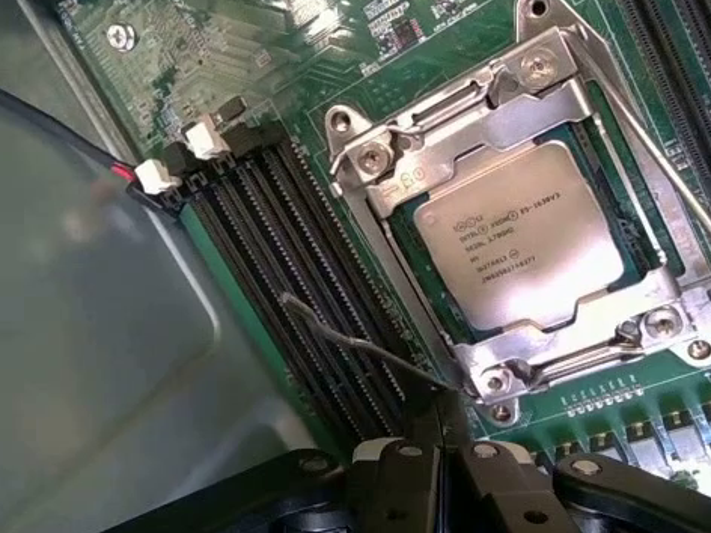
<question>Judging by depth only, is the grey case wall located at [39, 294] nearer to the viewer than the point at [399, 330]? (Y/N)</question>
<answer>Y.</answer>
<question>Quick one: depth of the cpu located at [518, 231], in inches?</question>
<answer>It's 5.8 in away.</answer>
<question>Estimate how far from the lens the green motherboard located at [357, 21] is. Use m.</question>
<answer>It's 0.150 m away.</answer>
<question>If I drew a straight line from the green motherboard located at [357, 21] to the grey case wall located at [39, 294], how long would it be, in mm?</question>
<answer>About 102 mm, straight-line.</answer>
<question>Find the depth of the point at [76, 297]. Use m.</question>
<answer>Around 0.149 m.</answer>
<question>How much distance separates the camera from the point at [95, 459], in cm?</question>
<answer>About 13.7 cm from the camera.</answer>
